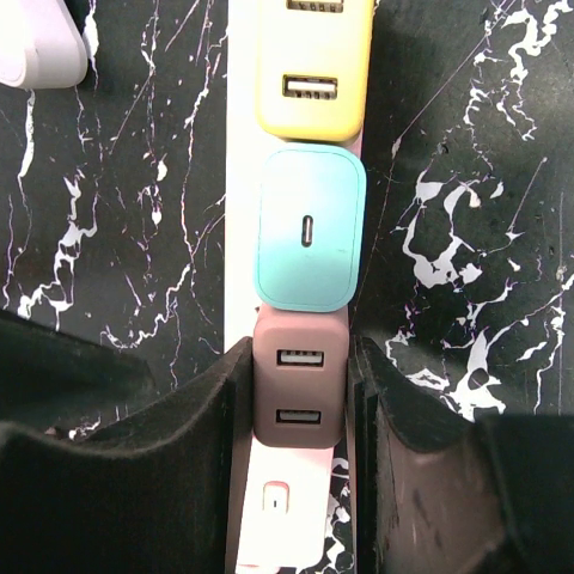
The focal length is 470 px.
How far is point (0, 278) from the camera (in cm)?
29.1
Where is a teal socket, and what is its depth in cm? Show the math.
Pixel: (313, 184)
Edge pixels: (303, 310), (317, 144)
Size in pixels = sqrt((317 - 303)**2 + (310 - 144)**2) = 167 px
Actual size ~ 4.2 cm
Depth = focal length * actual size / size in pixels = 470 * 4.2 / 167 = 11.8 cm
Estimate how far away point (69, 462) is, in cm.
4.3
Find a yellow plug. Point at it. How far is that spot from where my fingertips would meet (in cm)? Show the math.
Where the fingertips would meet: pixel (304, 344), depth ~ 14.9 cm
Yellow plug: pixel (313, 44), depth ~ 10.3 cm
Ahead = object depth - fingertip depth = 10.3 - 14.9 = -4.6 cm
Right of the fingertips ~ 0.5 cm
Down from the fingertips ~ -7.1 cm
Straight-line distance = sqrt(ahead**2 + right**2 + down**2) = sqrt((-4.6)**2 + 0.5**2 + (-7.1)**2) = 8.5 cm
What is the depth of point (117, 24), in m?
0.21
